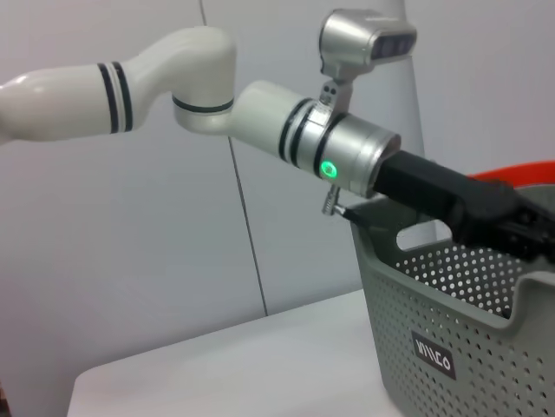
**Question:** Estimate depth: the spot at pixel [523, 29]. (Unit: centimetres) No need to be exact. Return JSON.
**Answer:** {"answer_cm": 72}

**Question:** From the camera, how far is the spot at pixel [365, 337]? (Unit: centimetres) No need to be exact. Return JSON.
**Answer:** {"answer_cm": 70}

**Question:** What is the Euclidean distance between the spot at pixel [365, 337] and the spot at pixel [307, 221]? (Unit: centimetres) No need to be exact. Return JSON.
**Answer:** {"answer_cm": 23}

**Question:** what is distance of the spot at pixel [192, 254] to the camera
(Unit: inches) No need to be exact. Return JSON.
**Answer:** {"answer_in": 32}

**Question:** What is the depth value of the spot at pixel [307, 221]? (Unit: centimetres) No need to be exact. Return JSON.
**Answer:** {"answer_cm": 86}

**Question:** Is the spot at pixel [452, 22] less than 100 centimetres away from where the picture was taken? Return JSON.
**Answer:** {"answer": true}

